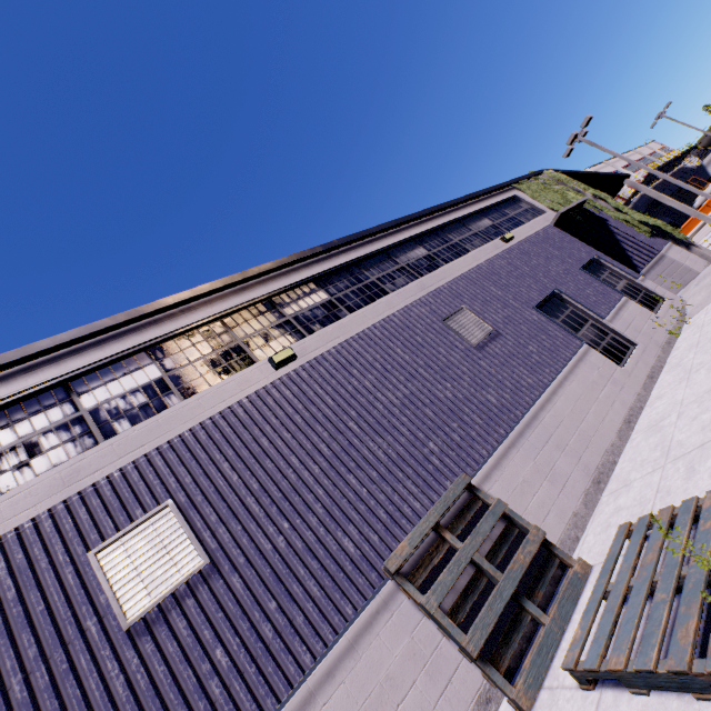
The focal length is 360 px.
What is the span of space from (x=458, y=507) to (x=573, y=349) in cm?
548

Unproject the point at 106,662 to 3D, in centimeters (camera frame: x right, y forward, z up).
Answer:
(-260, 370, -320)

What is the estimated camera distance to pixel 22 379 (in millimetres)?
5465

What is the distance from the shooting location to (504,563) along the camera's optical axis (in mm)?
5125

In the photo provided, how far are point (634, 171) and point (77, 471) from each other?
2917 inches

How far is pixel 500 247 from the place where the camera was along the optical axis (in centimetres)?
1132

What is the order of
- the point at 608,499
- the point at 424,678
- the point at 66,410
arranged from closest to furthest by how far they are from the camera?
the point at 424,678
the point at 66,410
the point at 608,499

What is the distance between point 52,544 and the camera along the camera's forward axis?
4.24 metres

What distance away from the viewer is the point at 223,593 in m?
4.26

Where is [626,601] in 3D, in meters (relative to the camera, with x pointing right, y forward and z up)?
(2.83, 3.72, -2.58)

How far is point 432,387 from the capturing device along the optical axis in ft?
23.0

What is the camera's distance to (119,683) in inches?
143

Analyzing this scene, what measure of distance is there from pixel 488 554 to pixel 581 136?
28001 mm

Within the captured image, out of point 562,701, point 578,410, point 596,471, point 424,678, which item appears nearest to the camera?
point 562,701

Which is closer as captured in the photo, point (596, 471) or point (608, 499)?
point (608, 499)

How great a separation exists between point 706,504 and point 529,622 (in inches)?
105

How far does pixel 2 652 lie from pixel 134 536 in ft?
4.58

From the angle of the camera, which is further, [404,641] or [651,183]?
[651,183]

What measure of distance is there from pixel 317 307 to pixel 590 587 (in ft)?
21.6

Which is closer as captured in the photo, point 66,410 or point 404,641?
point 404,641

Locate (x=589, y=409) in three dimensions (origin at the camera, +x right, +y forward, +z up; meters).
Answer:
(4.91, 7.46, -1.13)

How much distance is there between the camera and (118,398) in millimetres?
5730

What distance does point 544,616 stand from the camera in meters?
4.30
